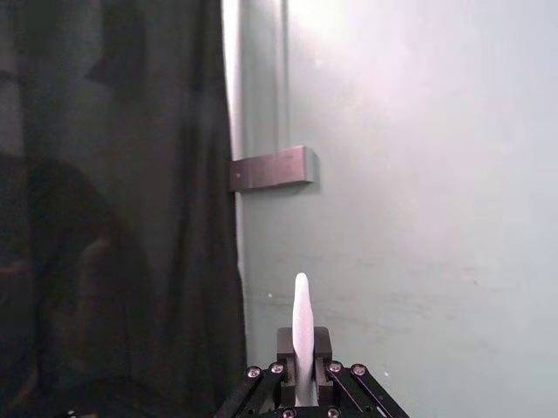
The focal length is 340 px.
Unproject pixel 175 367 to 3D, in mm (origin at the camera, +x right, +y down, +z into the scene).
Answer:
(-280, 429, 929)

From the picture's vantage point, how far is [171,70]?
96.4 centimetres

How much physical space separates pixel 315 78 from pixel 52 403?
97.0cm

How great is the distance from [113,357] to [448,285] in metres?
0.81

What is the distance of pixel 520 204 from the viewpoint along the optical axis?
604mm

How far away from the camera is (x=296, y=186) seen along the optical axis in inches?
35.64

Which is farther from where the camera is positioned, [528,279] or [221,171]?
[221,171]

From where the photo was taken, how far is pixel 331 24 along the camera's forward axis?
84.5 cm

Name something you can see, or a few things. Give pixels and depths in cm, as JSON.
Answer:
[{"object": "dark curtain", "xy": [114, 219], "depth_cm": 87.6}, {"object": "handle", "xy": [302, 325], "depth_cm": 14.5}]

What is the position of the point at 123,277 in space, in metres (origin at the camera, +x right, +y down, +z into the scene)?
(-0.401, 0.175, 0.884)

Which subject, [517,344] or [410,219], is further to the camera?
[410,219]

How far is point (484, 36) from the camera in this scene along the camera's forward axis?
646mm

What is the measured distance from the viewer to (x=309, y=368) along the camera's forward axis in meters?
0.14

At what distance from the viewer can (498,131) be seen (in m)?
0.63

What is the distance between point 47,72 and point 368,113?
75.4 cm

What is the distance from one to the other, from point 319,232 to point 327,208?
0.06 m

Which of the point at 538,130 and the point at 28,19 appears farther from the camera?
the point at 28,19

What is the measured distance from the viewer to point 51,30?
81.1cm
